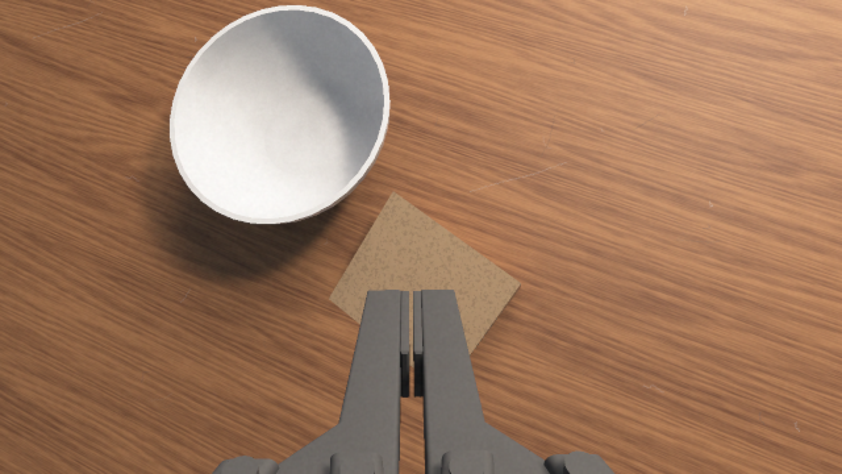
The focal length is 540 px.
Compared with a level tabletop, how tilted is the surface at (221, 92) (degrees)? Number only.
55
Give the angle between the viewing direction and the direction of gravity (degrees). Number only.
14
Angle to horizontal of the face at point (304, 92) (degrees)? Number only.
4
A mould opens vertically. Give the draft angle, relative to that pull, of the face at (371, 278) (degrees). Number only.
71
